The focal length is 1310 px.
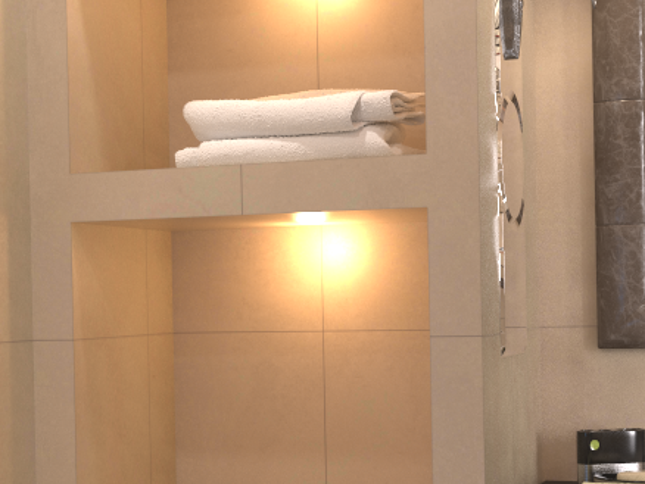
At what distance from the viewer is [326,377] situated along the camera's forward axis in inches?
94.3

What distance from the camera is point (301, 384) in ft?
7.91

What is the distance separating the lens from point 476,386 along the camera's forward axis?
1.92 meters

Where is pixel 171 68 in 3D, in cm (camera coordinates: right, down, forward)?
(-29, -33, 252)

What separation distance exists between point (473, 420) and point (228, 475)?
689mm

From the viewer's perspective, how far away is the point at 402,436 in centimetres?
234

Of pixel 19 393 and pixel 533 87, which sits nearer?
pixel 19 393

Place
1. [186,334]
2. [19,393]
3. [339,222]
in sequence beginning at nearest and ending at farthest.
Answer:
[19,393] < [339,222] < [186,334]

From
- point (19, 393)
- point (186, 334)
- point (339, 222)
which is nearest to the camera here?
point (19, 393)

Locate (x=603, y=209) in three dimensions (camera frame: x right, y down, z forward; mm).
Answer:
(500, -57, 2327)

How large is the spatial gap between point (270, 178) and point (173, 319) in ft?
1.84

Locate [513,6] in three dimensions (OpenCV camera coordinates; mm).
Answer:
(310, -381, 2139)

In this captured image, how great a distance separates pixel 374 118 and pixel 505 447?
0.56m

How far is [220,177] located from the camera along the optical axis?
6.79 feet

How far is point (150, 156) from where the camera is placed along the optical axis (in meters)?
2.44

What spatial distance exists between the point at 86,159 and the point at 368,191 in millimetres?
522

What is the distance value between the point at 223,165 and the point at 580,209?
0.70m

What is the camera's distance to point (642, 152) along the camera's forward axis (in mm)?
2310

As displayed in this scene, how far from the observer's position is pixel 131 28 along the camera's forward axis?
239 centimetres

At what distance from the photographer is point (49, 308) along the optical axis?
216 cm

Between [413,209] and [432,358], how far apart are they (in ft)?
0.76

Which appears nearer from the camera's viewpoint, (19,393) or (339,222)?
(19,393)
